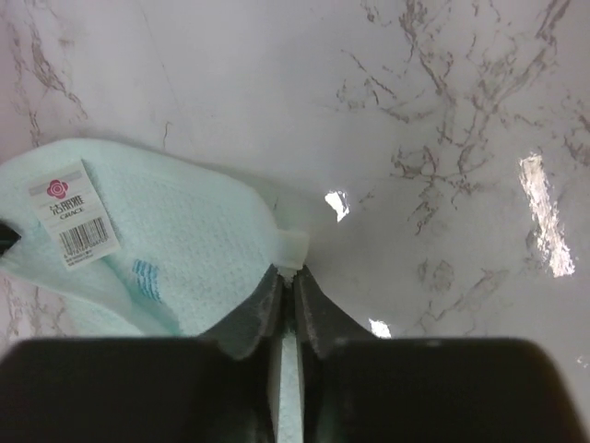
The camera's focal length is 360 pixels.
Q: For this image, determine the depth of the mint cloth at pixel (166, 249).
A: 17.4 centimeters.
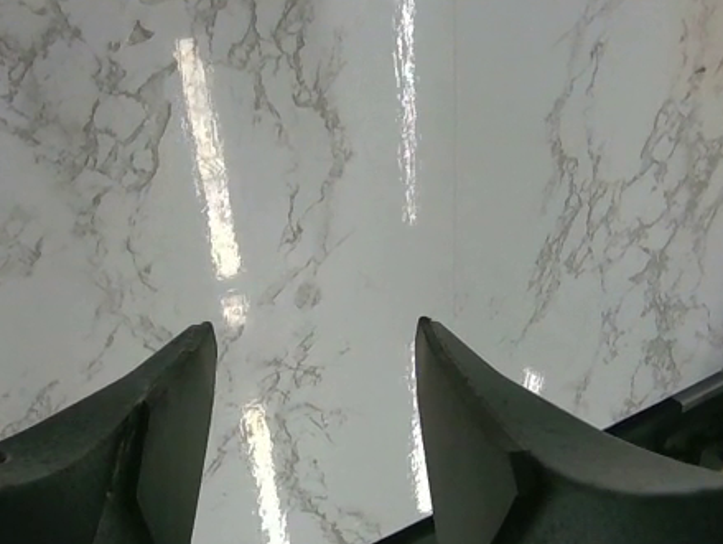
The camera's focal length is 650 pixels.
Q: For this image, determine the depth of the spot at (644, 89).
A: 33.9 centimeters.
